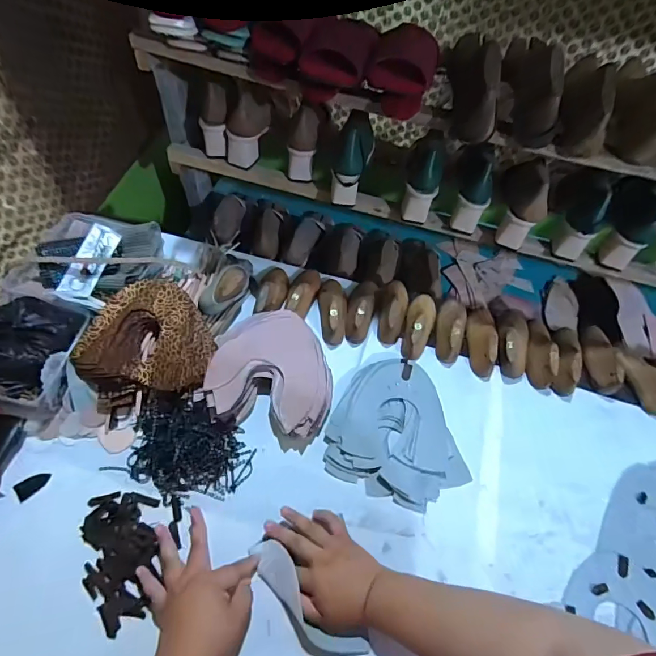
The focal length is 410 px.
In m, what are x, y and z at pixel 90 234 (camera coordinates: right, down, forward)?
(-0.417, -0.164, 0.728)

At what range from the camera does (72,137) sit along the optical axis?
796 millimetres

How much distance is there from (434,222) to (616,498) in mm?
533

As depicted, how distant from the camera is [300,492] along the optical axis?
59.8cm

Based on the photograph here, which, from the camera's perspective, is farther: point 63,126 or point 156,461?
point 63,126

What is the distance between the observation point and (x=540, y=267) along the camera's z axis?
106.8 cm

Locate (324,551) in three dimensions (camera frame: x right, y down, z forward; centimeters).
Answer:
(-0.5, 27.7, 51.4)

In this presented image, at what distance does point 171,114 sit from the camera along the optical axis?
32.49 inches

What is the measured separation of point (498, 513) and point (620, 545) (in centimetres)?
17.1

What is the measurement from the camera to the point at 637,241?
0.71 m

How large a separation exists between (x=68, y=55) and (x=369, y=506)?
920 millimetres

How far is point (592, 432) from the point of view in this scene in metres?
0.68

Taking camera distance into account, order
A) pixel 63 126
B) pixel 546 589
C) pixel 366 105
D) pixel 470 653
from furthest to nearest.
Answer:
pixel 63 126 → pixel 366 105 → pixel 546 589 → pixel 470 653

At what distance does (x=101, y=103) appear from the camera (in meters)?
0.86

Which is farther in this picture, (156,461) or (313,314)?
(313,314)

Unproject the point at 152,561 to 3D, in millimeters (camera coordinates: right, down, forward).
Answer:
(-221, 294, 524)

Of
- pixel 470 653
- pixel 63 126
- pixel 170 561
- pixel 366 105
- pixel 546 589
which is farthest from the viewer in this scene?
pixel 63 126

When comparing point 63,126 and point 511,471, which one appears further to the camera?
point 63,126

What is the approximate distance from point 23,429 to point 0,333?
14.2 cm

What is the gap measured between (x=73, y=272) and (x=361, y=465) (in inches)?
22.71

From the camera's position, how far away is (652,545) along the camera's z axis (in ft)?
1.94

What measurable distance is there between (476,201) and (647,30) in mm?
454

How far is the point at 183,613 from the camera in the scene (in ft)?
1.45
